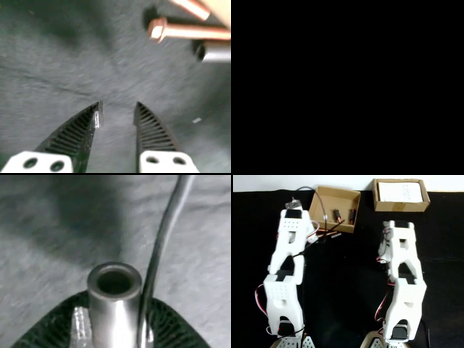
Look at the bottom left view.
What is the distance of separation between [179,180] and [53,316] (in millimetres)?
72

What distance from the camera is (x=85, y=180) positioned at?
12.3 centimetres

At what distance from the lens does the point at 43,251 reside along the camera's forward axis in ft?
0.479

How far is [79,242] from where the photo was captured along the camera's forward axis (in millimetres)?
142

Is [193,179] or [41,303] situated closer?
[193,179]

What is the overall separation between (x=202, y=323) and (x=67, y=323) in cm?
9.3

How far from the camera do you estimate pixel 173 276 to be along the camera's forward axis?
0.497ft

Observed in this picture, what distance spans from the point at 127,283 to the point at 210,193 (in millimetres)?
50

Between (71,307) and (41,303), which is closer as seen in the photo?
(71,307)

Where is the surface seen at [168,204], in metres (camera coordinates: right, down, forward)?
(0.022, -0.024, 0.127)

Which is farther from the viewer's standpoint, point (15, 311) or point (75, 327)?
point (15, 311)

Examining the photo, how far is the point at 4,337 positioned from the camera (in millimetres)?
189

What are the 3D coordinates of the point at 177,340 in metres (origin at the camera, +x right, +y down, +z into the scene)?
(0.020, 0.026, 0.100)

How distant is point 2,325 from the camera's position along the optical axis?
0.182 metres

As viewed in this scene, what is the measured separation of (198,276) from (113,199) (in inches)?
2.30

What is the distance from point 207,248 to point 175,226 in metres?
0.019

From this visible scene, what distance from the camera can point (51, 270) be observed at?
15.4 centimetres

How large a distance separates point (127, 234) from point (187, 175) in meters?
0.037

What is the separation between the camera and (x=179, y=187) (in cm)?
12.3

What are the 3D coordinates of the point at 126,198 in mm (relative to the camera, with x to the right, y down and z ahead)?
(5, -27, 126)

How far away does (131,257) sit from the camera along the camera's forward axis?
5.72 inches
